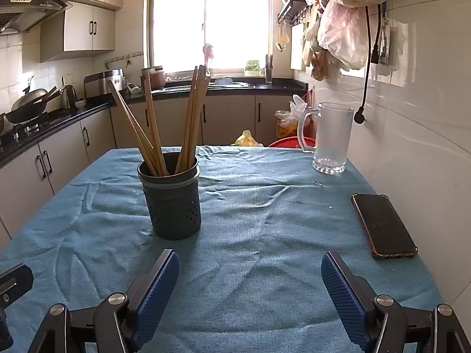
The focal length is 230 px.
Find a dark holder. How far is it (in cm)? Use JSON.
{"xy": [172, 197], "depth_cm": 26.8}
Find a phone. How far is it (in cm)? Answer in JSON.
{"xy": [388, 237], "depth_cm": 29.5}
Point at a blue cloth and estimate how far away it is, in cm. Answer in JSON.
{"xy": [250, 338], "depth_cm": 18.8}
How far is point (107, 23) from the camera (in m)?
1.335
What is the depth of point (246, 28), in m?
1.658
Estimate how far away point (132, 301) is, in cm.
6.9
